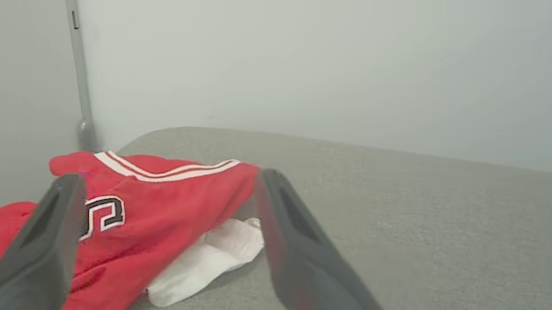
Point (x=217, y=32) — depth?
roughly 740 millimeters
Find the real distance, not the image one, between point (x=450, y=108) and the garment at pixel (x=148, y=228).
roughly 562 millimeters
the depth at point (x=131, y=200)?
roughly 305 millimeters
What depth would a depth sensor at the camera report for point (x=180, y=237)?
roughly 295 millimeters
